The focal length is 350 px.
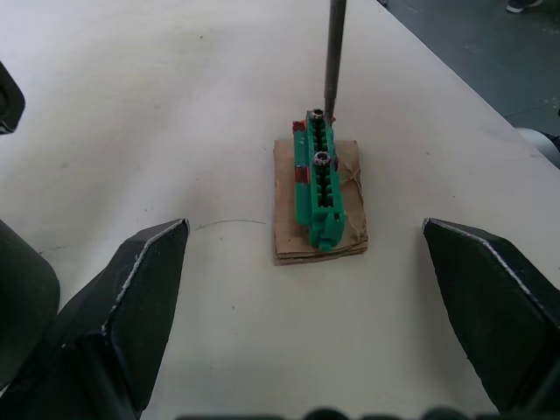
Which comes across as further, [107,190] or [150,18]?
[150,18]

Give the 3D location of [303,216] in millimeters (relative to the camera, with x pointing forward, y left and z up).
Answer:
(99, -8, -3)

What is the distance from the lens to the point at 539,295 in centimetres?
6.0

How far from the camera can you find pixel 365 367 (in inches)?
3.19

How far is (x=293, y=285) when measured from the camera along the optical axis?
0.315 feet

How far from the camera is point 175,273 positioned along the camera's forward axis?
0.092m

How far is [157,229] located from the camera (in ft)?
0.291

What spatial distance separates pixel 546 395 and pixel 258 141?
10.9 centimetres

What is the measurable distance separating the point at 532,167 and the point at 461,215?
0.119 feet

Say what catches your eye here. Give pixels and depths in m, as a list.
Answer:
- small green-and-tan block (319, 188): 0.100 m

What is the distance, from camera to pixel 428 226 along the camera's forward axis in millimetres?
99

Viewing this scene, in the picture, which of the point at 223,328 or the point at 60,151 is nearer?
the point at 223,328

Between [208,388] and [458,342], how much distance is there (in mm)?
62

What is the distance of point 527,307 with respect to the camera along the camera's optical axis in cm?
6.0

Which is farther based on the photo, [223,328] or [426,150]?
[426,150]

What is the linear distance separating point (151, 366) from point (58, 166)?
9.1 cm

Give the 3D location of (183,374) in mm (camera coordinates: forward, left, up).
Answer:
(81, 22, -40)

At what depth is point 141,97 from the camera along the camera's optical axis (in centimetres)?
15.6
